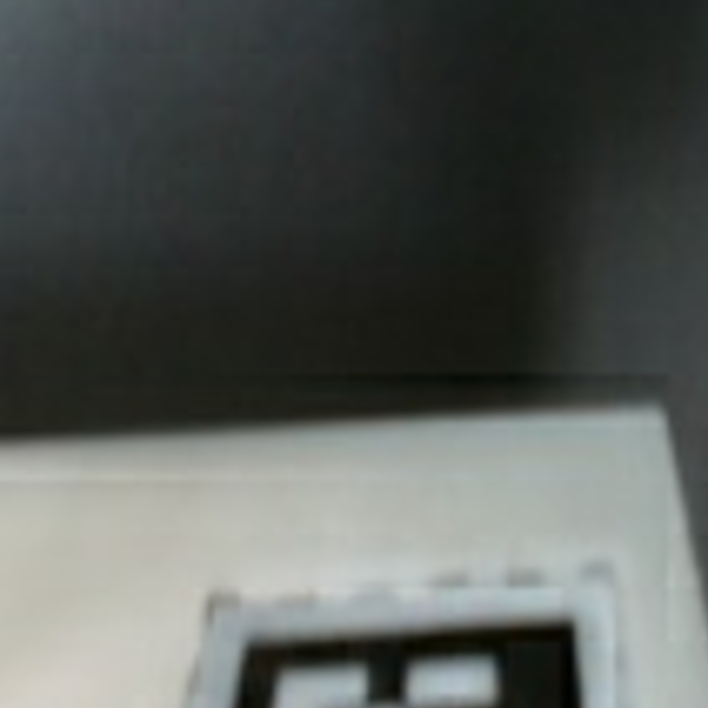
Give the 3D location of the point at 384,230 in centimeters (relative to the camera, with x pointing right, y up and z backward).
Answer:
(0.3, 0.7, -10.5)

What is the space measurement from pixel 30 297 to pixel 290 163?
2.8 centimetres

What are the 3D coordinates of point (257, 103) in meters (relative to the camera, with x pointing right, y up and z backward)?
(-0.009, 0.013, -0.103)

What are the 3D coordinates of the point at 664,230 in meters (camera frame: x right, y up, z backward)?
(0.030, 0.007, -0.101)

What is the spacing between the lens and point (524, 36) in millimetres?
98

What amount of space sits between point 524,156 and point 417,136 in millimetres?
10

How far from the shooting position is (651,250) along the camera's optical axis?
10.2 centimetres

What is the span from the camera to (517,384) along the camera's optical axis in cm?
10.6

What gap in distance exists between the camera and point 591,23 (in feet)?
0.319

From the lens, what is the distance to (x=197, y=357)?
0.362 ft

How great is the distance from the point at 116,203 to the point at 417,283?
0.029m

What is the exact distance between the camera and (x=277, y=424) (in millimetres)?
110

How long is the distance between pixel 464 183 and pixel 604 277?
15 millimetres

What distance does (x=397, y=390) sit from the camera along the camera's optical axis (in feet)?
0.355

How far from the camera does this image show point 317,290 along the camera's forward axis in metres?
0.107

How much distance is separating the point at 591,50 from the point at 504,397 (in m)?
0.022

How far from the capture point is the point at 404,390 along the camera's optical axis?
0.108 m
